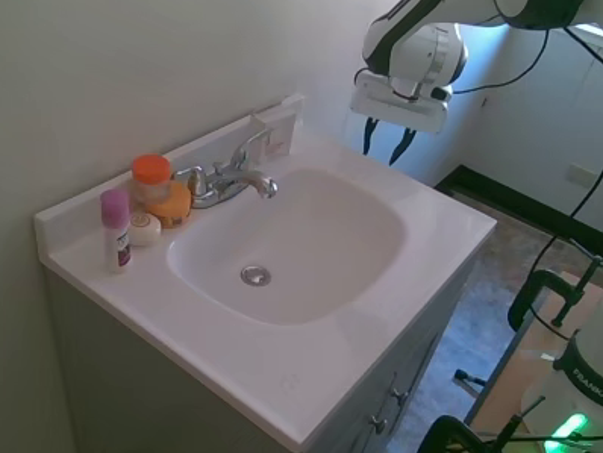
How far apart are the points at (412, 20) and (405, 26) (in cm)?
2.1
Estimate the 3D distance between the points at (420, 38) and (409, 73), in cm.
5.8
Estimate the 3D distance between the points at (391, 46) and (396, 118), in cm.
25.2
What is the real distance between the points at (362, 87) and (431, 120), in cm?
15.6
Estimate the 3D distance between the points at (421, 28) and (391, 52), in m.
0.081
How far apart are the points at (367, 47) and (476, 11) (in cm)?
22.6
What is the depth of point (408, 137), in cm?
124.8
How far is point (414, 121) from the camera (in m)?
1.217
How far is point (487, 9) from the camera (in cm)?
83.2
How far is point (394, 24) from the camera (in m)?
0.959
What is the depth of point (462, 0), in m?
0.841
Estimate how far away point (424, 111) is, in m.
1.202
